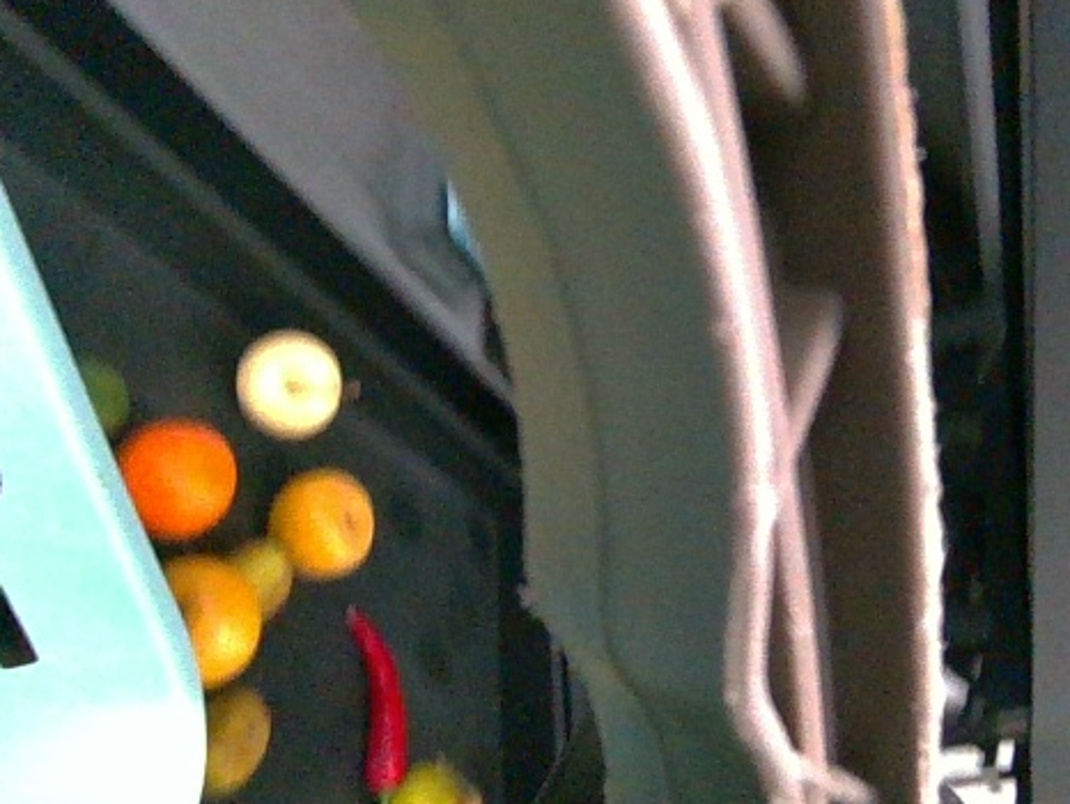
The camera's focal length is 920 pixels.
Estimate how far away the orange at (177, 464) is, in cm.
61.3
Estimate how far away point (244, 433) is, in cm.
72.5
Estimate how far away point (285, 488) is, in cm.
75.7
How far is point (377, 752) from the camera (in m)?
0.759
